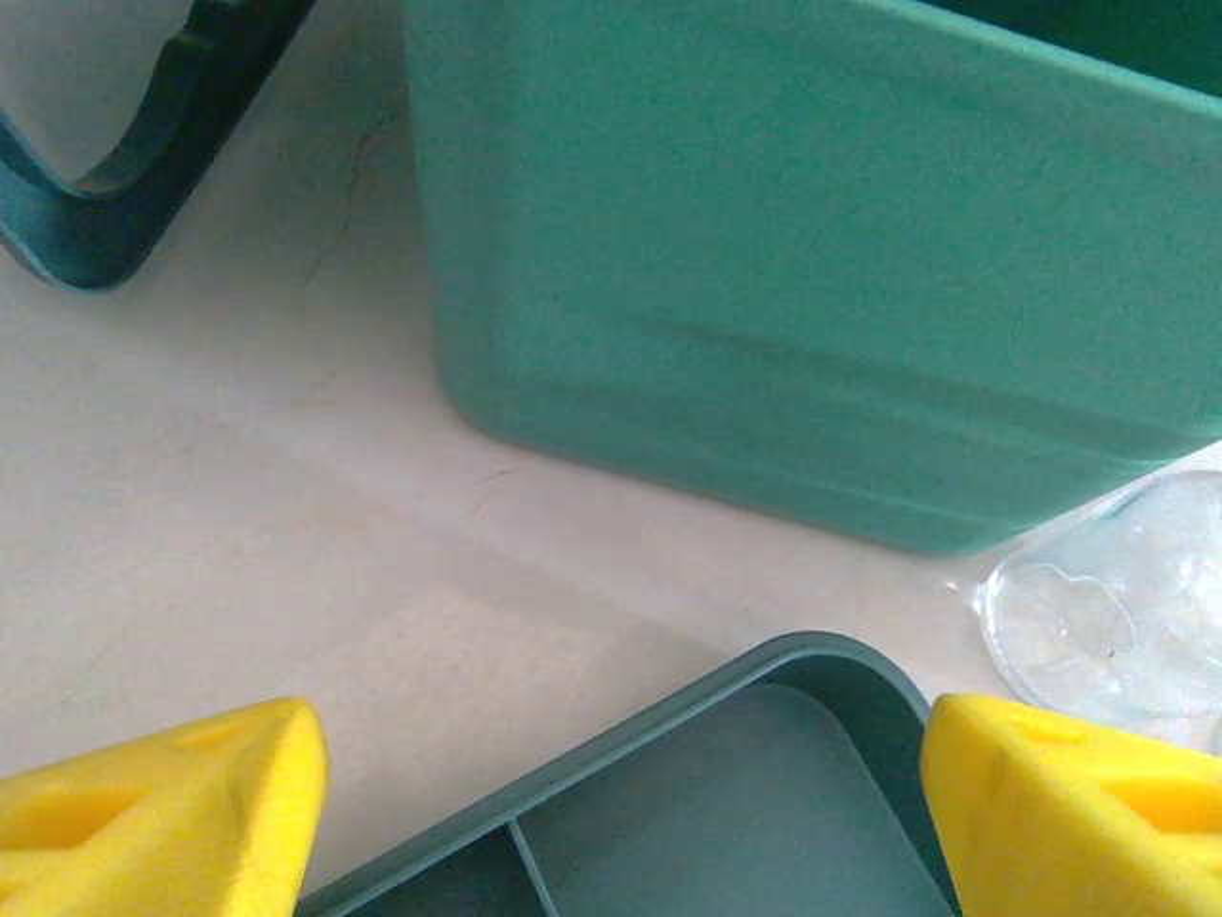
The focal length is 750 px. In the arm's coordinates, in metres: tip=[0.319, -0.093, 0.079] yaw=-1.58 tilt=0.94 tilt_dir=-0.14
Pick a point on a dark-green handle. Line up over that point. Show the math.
Dark-green handle: at (134, 191)
Going straight down, the gripper lands at: (586, 766)
Error right in the picture ≈ -0.103 m
Error up in the picture ≈ 0.117 m
Picture right, in the arm's axes = (cos(yaw), sin(yaw)) = (cos(-1.58), sin(-1.58)) = (-0.009, -1.000)
Picture up, in the arm's axes = (-sin(yaw), cos(yaw)) = (1.000, -0.009)
Move = error right * picture right + error up * picture up = -0.103 * (-0.009, -1.000) + 0.117 * (1.000, -0.009) = (0.118, 0.102) m
New position = tip + move = (0.319, -0.093) + (0.118, 0.102) = (0.437, 0.009) m
Distance to move = sqrt(0.118^2 + 0.102^2) = 0.156 m
Already lined up (within 0.02 m)? 0.156 >= 0.02, so no
